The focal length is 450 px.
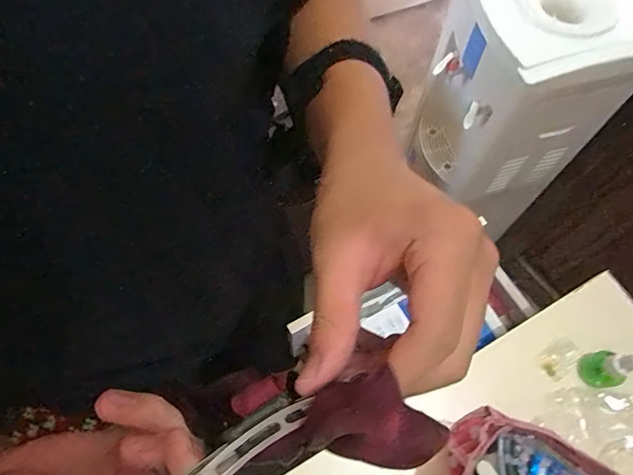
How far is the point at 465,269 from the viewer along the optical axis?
162mm

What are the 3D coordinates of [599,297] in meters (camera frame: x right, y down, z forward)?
(0.367, 0.082, 0.584)

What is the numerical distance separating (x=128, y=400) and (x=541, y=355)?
53.4cm

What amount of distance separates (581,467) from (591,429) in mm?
113

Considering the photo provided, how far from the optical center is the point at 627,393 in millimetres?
551

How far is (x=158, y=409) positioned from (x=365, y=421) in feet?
0.341

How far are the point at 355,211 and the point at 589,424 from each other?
0.515 metres

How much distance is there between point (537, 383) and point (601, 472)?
0.458 ft

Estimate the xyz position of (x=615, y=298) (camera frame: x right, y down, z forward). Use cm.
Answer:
(38.8, 8.3, 58.4)

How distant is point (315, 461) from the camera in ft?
1.728

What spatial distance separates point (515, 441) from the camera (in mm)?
448

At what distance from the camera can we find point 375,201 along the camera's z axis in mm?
192

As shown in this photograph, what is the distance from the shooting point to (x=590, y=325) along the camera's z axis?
569 mm

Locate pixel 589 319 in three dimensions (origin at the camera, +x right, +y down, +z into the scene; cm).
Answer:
(35.0, 10.9, 57.2)

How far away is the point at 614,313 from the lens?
1.874 ft

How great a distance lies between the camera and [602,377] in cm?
55.4

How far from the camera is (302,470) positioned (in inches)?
20.40

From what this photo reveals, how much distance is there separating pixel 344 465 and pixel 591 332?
1.167 ft
